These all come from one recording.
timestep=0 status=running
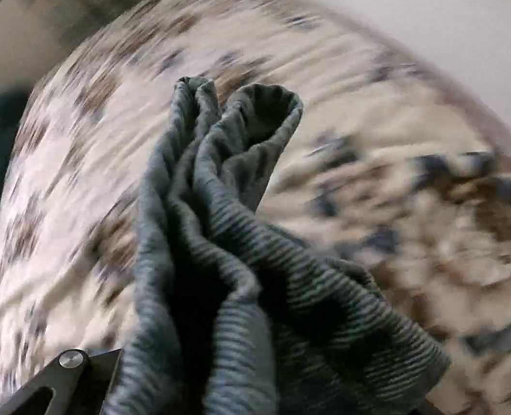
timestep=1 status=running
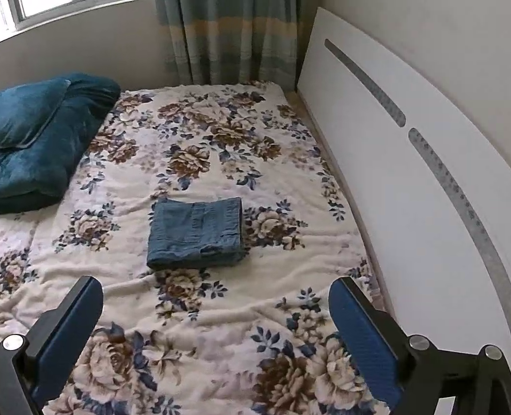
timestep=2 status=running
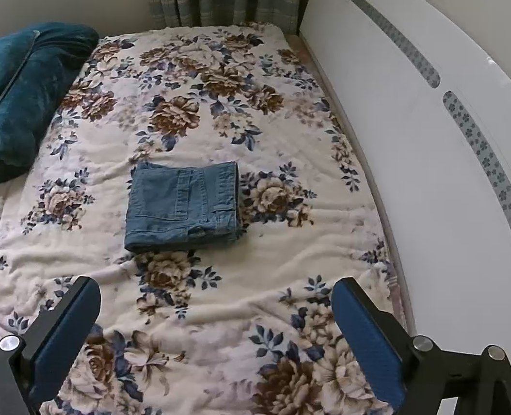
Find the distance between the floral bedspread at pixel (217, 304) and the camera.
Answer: 0.600 m
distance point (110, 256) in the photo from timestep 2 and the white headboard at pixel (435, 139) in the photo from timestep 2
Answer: 0.800 m
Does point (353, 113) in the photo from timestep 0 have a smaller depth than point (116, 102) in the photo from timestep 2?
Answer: yes
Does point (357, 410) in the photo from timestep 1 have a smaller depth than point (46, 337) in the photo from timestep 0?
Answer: no
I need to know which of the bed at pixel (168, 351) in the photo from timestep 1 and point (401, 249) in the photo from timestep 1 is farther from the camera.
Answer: point (401, 249) in the photo from timestep 1
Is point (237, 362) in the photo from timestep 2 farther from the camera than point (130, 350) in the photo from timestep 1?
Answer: no
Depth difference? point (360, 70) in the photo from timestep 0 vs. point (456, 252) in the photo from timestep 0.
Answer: 0.138 m
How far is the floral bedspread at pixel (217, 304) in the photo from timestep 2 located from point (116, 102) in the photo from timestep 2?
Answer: 0.729 m
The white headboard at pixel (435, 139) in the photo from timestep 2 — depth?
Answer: 0.585 m
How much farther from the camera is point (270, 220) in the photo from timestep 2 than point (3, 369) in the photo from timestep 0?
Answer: 0.393 m
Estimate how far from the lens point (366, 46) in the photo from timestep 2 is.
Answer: 0.802 m
